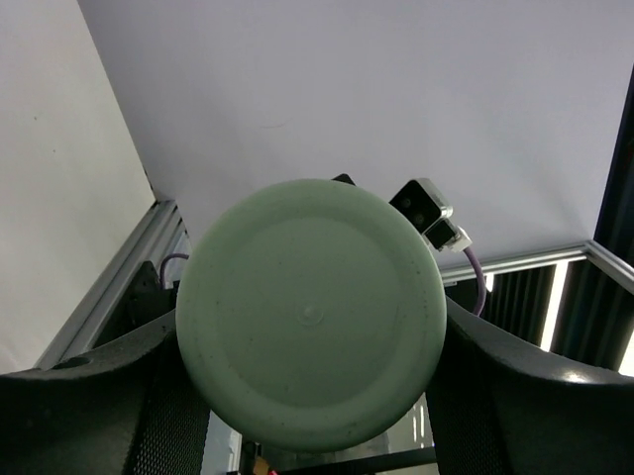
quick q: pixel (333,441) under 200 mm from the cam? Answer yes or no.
Yes.
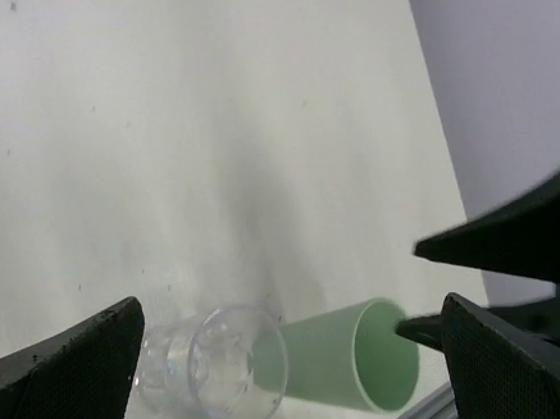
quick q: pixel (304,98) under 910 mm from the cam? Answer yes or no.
Yes.
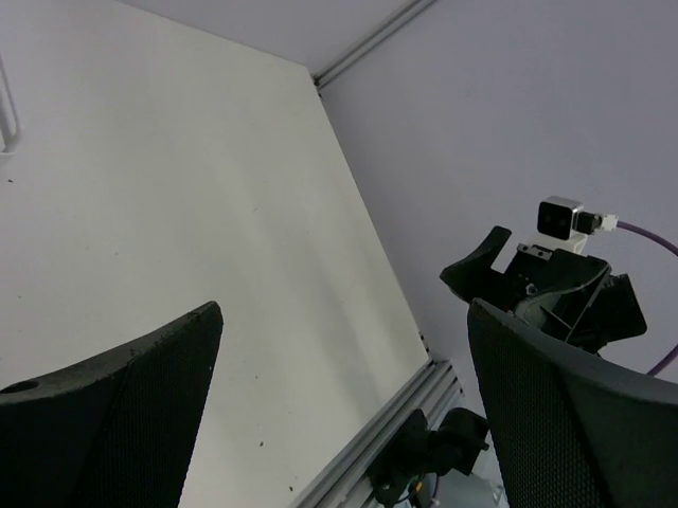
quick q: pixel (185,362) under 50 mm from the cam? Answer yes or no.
No.
